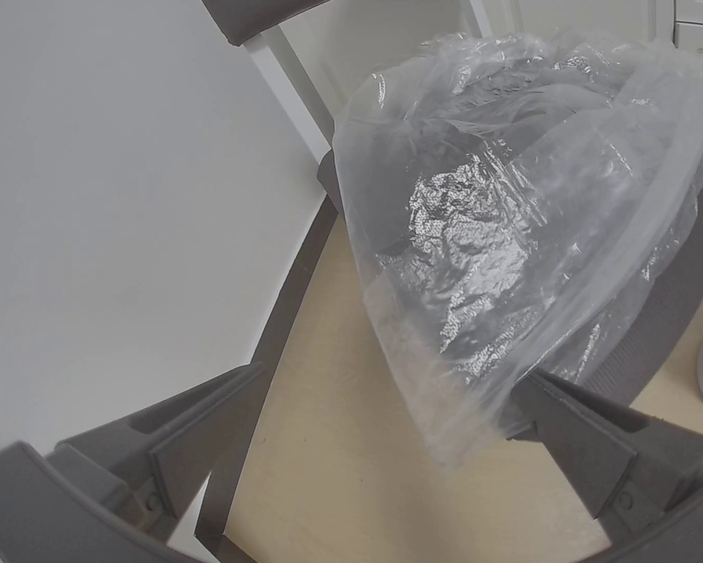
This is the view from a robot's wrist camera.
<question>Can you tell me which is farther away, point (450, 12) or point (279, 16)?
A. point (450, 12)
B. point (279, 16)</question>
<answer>A. point (450, 12)</answer>
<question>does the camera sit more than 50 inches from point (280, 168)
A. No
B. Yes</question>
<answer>A. No</answer>
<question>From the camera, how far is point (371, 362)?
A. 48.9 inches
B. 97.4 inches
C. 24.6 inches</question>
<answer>C. 24.6 inches</answer>
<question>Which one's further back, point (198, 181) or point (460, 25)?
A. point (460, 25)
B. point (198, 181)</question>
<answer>B. point (198, 181)</answer>
